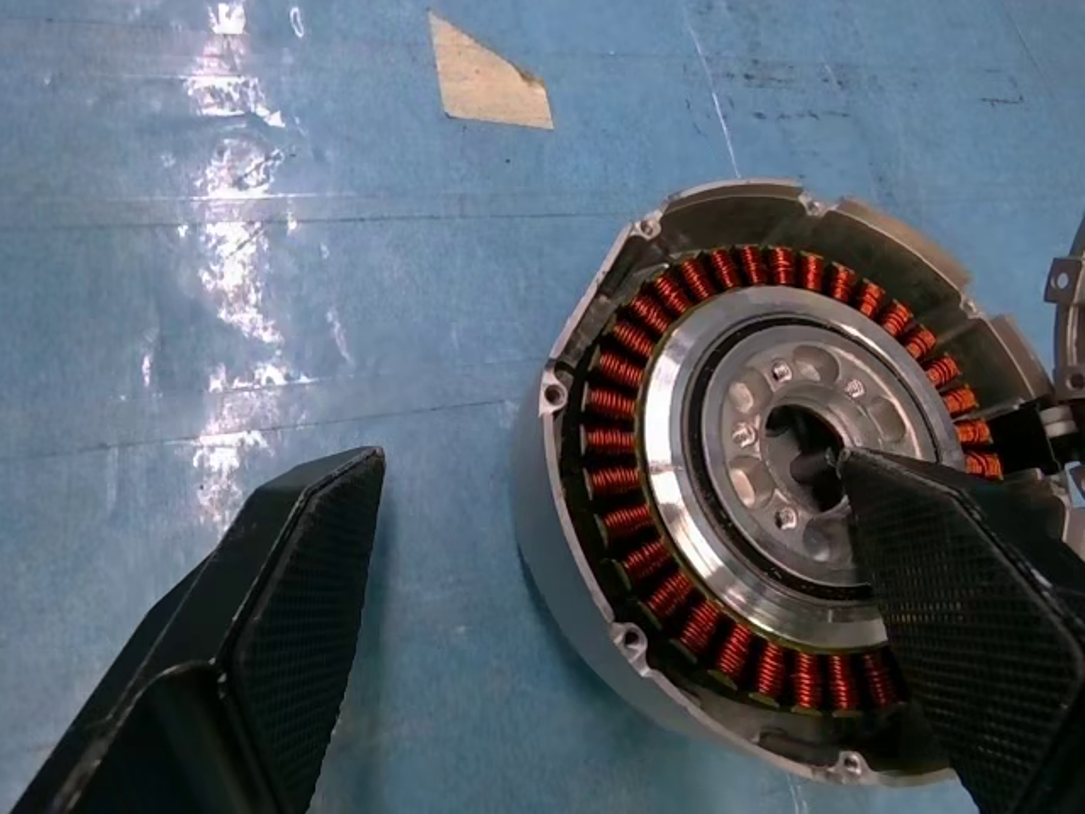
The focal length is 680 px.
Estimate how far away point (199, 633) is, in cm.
5.9
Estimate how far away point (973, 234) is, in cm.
18.6
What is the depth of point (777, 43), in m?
0.188
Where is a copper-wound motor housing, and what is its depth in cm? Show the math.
Position in the image: (763, 329)
Edges: (699, 735), (837, 204)
Size in pixels = √((837 − 699)² + (735 − 204)²) = 549 px
Real size ≈ 9.2 cm
Depth = focal length × real size / size in pixels = 680 × 9.2 / 549 = 11.4 cm
